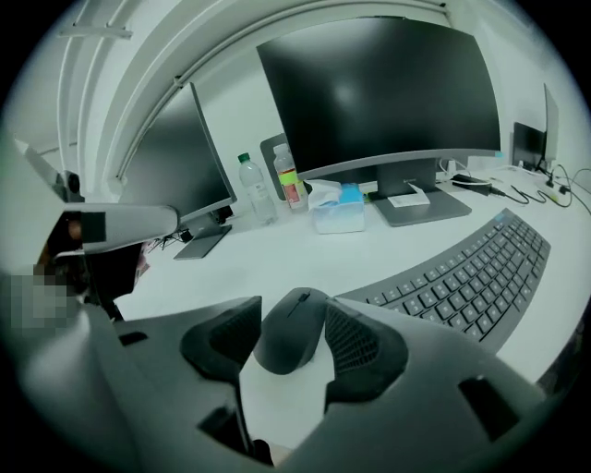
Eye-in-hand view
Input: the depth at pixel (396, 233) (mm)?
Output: Depth: 225 millimetres.
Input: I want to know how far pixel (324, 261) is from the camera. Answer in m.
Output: Roughly 0.229 metres.
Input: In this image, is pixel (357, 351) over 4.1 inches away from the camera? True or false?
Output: False
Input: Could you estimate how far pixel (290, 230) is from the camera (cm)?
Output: About 35.7 centimetres from the camera.
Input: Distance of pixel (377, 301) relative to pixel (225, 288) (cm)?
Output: It comes to 25.0 centimetres.
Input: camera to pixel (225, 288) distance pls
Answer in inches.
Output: Somewhere near 9.5 inches.
